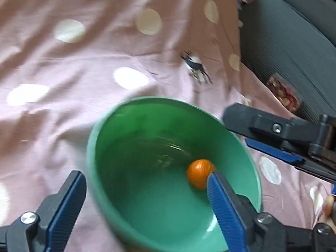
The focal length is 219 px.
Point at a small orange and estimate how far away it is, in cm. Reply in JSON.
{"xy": [200, 169], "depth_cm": 28.1}
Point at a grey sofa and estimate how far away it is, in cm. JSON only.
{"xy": [308, 36], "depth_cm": 58.5}
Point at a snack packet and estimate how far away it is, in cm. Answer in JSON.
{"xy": [283, 96], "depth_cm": 55.5}
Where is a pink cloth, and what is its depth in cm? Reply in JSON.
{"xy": [42, 47], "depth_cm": 38.1}
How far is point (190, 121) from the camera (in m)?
0.309
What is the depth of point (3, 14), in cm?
34.0
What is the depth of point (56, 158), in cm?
23.1
